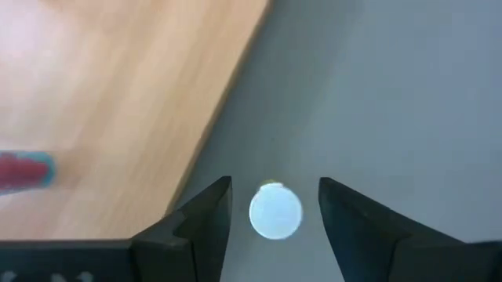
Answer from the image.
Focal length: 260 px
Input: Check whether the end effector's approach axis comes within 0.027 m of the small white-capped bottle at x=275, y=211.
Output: yes
